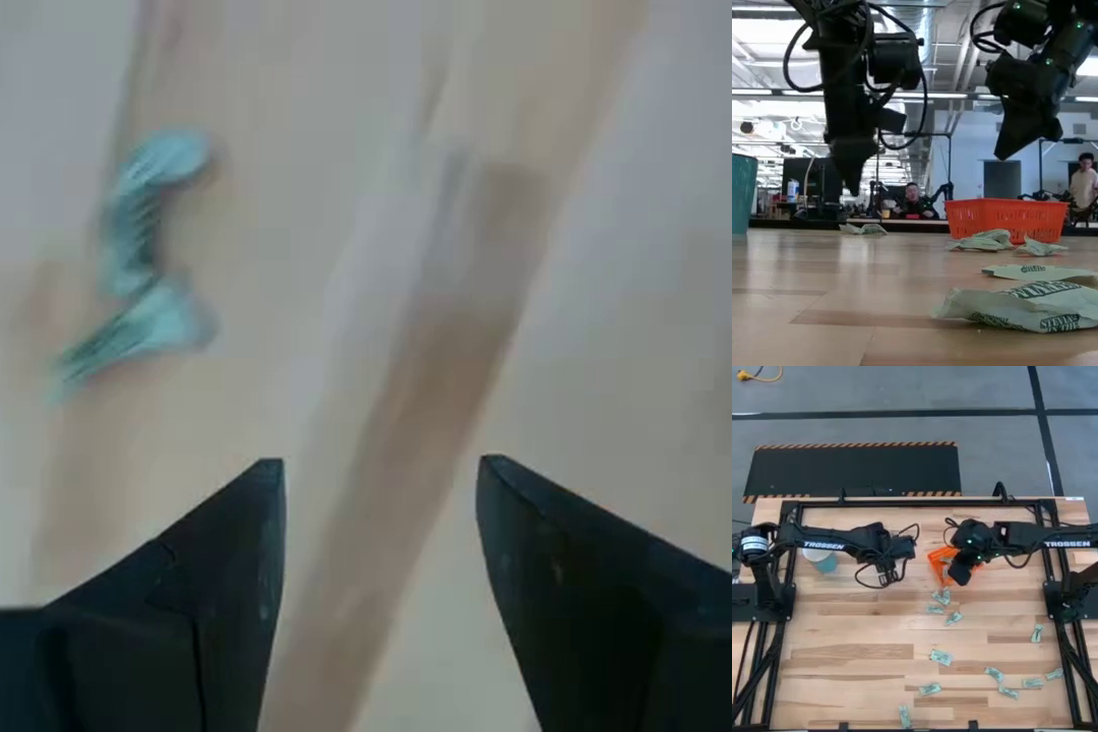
Input: where's the blurred packet seen at (x=139, y=265) from the tool tip, lateral vertical and depth
a. 6.7 centimeters to the left, 1.8 centimeters up and 10.0 centimeters forward
b. 6.7 centimeters to the right, 1.8 centimeters up and 10.0 centimeters forward
Output: a
